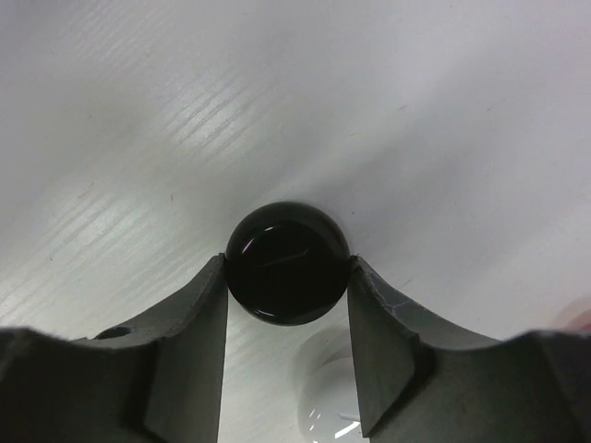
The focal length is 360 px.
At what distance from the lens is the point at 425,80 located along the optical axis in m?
0.139

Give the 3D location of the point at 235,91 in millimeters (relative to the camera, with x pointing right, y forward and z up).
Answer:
(-23, 139, 51)

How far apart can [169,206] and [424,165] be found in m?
0.105

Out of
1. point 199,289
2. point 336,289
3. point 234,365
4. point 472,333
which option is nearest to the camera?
point 472,333

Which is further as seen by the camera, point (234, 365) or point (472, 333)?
point (234, 365)

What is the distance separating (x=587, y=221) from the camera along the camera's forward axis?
150mm

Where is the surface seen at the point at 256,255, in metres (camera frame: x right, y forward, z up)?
(-0.014, 0.133, -0.012)

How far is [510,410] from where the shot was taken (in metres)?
0.043

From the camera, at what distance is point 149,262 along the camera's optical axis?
150 millimetres

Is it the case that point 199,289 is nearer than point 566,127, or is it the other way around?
point 199,289

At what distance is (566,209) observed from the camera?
0.149m

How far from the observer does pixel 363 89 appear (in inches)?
5.50

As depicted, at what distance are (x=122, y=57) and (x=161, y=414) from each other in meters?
0.128

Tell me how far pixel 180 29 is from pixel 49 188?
0.082m

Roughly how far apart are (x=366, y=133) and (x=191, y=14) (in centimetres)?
8.0

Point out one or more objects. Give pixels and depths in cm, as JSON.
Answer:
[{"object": "glossy black round charging case", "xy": [287, 254], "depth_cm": 13.4}, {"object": "white counter", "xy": [139, 111], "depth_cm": 14.0}]

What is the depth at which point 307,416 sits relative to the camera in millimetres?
164

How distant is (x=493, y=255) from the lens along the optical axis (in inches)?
5.99
